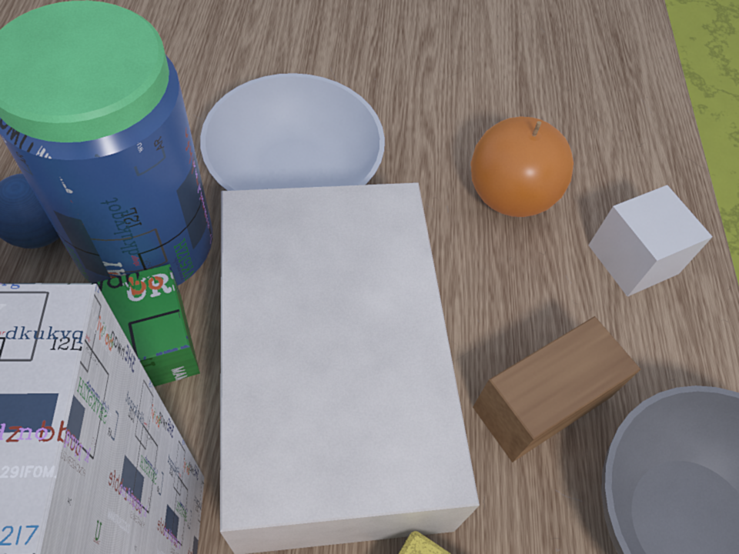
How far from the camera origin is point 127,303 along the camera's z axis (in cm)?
33.6

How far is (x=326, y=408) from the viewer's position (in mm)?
289

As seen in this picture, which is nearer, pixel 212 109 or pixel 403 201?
pixel 403 201

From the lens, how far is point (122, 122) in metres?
0.27

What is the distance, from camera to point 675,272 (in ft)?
1.33

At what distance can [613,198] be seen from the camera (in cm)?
44.1

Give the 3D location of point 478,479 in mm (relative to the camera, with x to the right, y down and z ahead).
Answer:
(56, 104, 338)

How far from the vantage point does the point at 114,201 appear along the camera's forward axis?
0.30 metres

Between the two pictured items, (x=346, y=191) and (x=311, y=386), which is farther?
(x=346, y=191)

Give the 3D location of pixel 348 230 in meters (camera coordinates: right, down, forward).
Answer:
(-0.011, -0.024, 0.339)

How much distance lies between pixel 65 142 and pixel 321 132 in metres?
0.20

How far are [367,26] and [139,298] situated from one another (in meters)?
0.29

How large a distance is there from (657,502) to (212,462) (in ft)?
0.74

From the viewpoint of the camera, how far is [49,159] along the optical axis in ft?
0.89

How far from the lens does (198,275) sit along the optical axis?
38.8 centimetres

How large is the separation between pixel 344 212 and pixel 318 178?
0.09m

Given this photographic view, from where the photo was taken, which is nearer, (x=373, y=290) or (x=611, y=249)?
(x=373, y=290)

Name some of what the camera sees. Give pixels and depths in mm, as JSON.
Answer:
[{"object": "block", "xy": [553, 387], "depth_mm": 323}, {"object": "bowl", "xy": [292, 135], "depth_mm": 444}]
